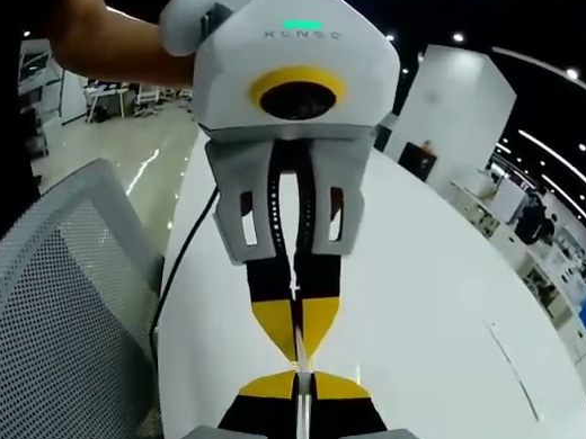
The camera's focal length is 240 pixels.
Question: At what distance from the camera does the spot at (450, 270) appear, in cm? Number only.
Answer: 48.3

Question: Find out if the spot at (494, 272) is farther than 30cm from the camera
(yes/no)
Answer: Yes.

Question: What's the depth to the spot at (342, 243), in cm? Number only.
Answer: 12.7

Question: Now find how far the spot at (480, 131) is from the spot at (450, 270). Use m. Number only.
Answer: 2.588

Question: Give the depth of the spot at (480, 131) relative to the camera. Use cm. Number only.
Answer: 198.2

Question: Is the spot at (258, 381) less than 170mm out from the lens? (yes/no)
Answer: Yes.

